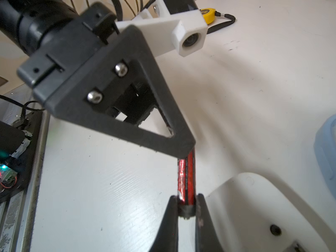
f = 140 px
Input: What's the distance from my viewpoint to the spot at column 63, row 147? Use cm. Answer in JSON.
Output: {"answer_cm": 30.3}
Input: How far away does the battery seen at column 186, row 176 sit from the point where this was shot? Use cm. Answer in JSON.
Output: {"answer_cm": 9.8}
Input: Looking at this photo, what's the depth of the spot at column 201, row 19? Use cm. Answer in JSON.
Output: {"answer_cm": 10.8}
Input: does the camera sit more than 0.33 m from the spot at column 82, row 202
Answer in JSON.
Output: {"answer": false}
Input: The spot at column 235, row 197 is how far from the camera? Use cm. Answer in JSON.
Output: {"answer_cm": 12.0}
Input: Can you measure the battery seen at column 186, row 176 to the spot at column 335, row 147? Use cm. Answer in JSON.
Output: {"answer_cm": 14.2}
